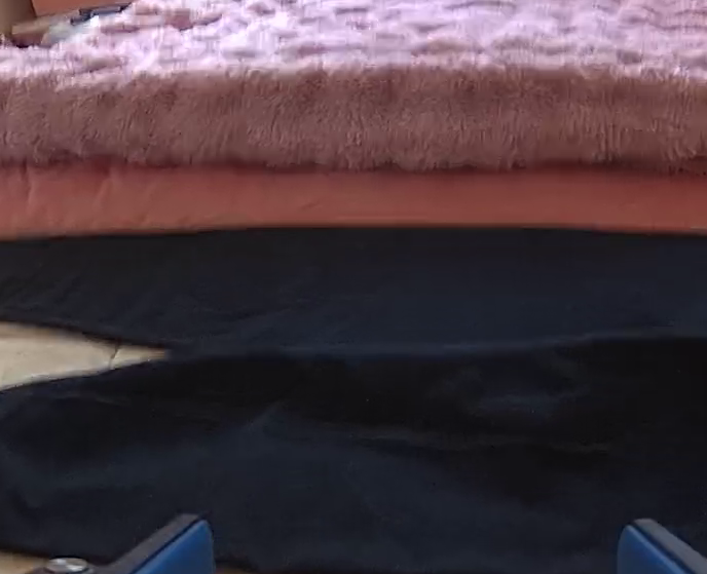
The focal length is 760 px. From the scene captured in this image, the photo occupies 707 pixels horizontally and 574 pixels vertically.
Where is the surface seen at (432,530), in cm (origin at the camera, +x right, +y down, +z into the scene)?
(4.0, 12.8, 38.6)

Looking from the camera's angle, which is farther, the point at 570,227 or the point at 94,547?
the point at 570,227

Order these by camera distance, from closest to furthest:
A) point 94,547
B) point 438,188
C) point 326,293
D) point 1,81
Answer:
1. point 94,547
2. point 326,293
3. point 438,188
4. point 1,81

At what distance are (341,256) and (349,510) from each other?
0.267m

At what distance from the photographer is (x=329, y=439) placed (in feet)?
1.471

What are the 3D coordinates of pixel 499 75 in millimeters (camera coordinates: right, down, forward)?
(128, -192, 661)

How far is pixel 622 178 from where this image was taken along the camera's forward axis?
650 millimetres

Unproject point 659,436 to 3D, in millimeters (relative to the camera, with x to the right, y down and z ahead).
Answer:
(172, 84, 402)

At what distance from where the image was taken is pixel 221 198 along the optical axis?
719 millimetres

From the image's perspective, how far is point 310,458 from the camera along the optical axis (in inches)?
17.26

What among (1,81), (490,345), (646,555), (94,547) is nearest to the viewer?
(646,555)

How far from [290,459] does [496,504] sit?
0.124 meters

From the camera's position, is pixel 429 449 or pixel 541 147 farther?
pixel 541 147

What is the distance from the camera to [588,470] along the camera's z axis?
400 millimetres

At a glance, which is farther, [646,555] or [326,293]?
[326,293]

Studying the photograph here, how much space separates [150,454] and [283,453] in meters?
0.087

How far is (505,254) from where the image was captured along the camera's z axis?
1.949 feet

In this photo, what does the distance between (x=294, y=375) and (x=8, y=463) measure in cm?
19.9

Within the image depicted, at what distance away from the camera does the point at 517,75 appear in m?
0.657

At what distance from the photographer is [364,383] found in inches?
18.30

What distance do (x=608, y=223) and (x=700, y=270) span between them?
0.104 metres

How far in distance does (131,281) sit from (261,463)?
0.878 ft

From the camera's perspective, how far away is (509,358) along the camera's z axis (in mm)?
449
